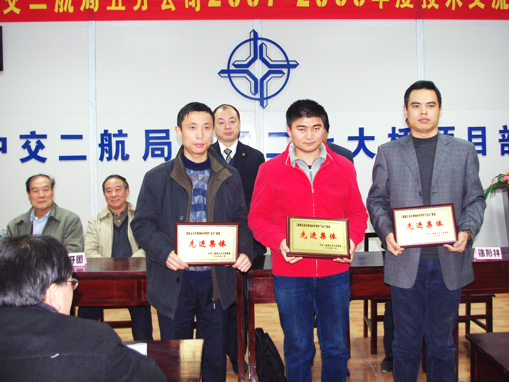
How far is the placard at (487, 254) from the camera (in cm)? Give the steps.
Endpoints: (473, 254), (501, 253)
True size ≈ 17.3 cm
Size in pixels = √((501 − 473)² + (254 − 253)²) = 28 px
Focal length ≈ 530 px
Distance = focal length × true size / size in pixels = 530 × 17.3 / 28 = 327.5 cm
